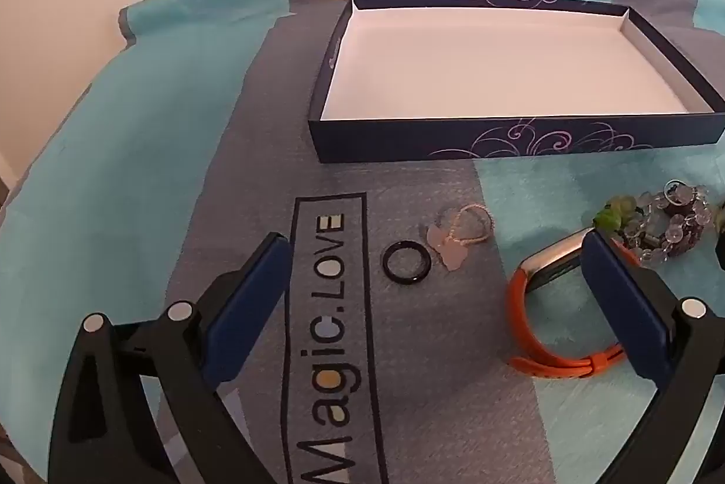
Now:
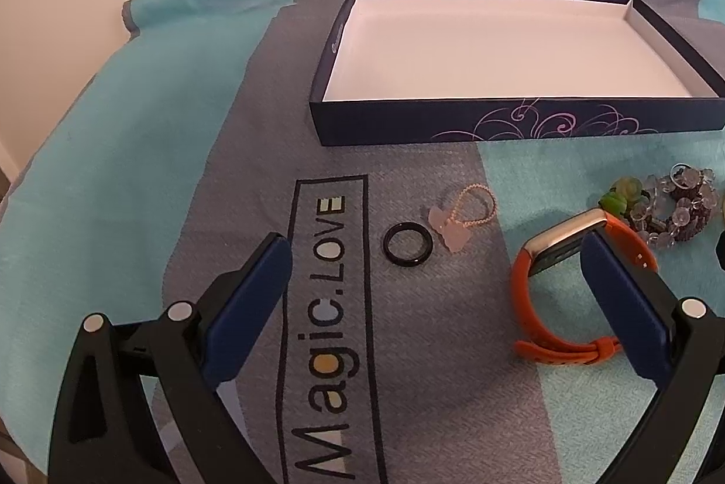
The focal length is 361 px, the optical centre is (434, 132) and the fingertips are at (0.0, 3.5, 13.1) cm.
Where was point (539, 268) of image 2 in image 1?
[535, 286]
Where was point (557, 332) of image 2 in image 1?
[552, 347]
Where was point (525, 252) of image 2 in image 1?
[521, 271]
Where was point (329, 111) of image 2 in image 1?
[327, 129]
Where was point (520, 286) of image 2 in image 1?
[516, 303]
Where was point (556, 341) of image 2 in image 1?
[551, 357]
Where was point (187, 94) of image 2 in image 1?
[183, 106]
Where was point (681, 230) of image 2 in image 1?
[674, 246]
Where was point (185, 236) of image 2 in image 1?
[185, 253]
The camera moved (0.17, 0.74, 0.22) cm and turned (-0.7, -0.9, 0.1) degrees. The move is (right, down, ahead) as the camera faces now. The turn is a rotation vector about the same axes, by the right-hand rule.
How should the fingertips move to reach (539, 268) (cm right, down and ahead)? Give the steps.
Match in image 1: (535, 286)
Lens distortion: too large to triangulate
Estimated depth ≈ 14.3 cm
Right of the camera ≈ 4.5 cm
Down from the camera ≈ 5.9 cm
Offset = (right, down, depth) - fingertips = (4.5, 5.9, 14.3) - (0.0, 3.5, 13.1) = (4.5, 2.4, 1.2) cm
Would closing now pinch that exact spot? no
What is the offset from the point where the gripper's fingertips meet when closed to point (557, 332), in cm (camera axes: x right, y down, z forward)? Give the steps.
Match in image 1: (552, 347)
Lens distortion: too large to triangulate
Estimated depth ≈ 12.5 cm
Right of the camera ≈ 5.0 cm
Down from the camera ≈ 8.2 cm
Offset = (right, down, depth) - fingertips = (5.0, 8.2, 12.5) - (0.0, 3.5, 13.1) = (5.0, 4.7, -0.6) cm
Would closing now pinch that exact spot? no
